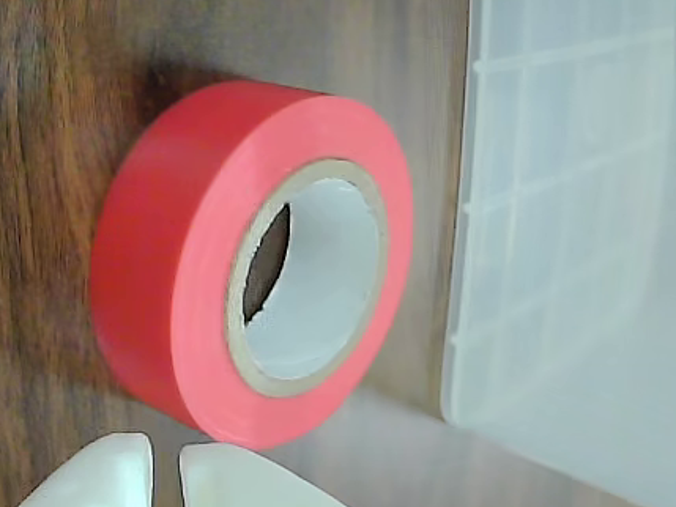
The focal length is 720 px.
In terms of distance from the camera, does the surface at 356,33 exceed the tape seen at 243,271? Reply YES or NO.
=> YES.
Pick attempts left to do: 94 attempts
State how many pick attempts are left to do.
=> There are 94 pick attempts left to do.
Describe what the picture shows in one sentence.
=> A roll of red tape sits on a brown wooden-looking surface beside a translucent plastic container, with two pale gripper tips at the bottom edge.
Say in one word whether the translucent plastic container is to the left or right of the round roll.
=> Right
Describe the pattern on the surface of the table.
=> The table has a brown wood-grain pattern.
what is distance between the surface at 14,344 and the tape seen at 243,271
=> Approx. 4.5 cm.
